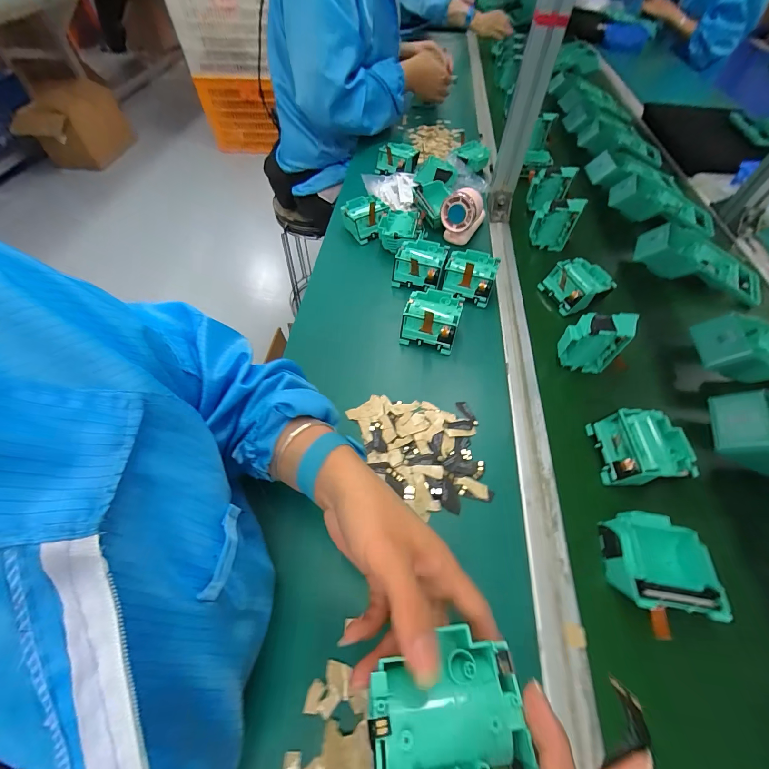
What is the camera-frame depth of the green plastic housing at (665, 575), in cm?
31.0
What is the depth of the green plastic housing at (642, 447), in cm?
37.7
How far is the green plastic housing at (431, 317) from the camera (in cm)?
47.2
